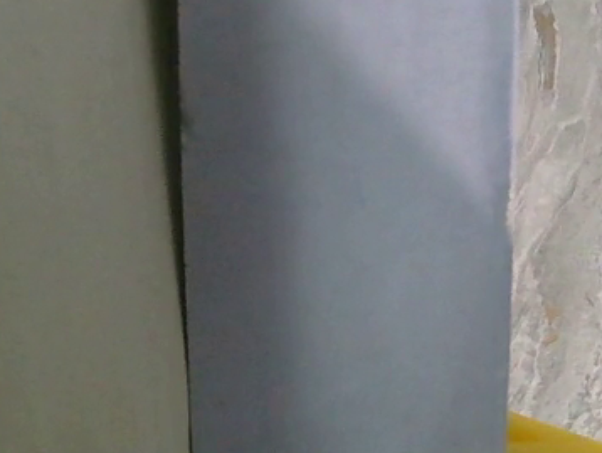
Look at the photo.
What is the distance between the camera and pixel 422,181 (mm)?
55 millimeters.
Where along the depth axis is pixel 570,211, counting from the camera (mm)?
189 millimeters.
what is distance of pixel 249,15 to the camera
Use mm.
54 millimeters.
